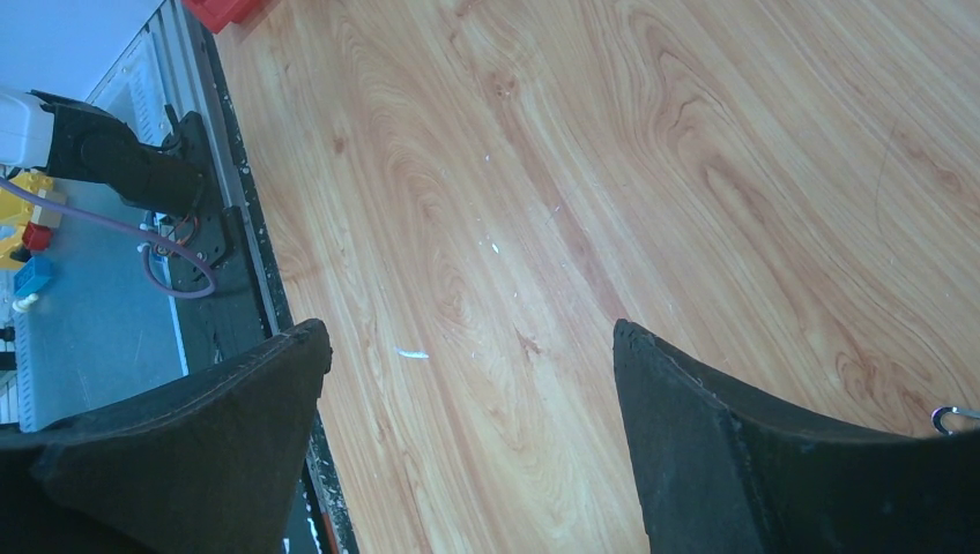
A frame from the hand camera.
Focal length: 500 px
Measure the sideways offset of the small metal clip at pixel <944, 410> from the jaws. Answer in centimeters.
right 22.1
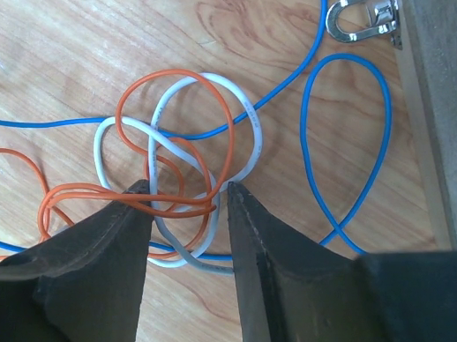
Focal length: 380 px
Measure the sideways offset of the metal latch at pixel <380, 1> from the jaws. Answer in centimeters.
right 5.6
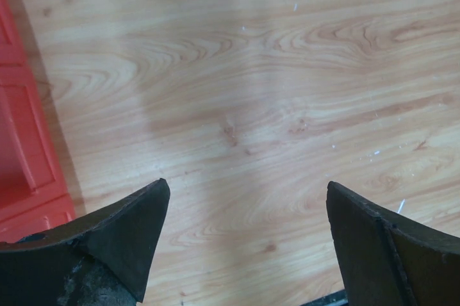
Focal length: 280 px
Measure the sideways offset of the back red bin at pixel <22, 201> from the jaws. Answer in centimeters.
left 19.3
